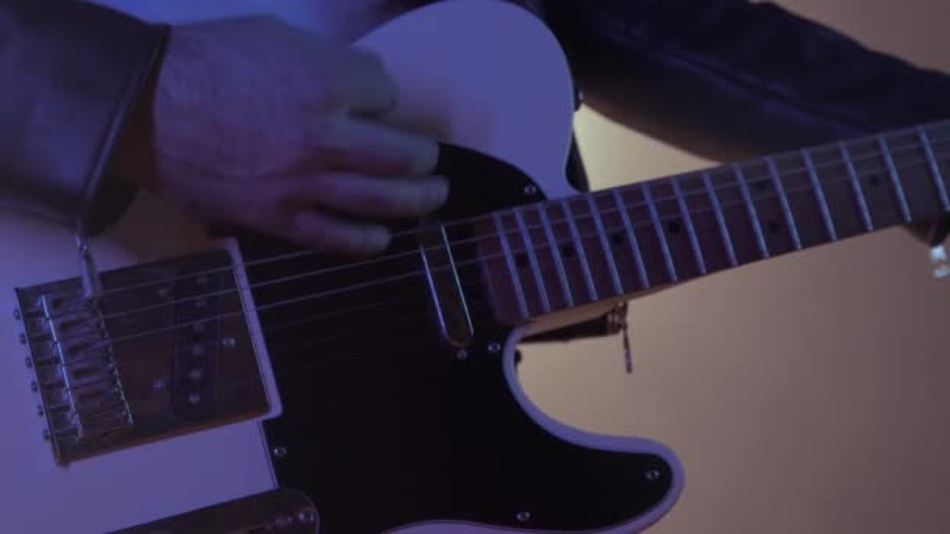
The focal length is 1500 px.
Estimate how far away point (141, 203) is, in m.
0.704
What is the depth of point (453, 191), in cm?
72.7
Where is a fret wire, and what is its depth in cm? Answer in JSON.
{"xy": [533, 259], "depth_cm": 72.9}
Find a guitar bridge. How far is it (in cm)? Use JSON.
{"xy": [141, 355], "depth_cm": 68.7}
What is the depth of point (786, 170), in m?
0.766
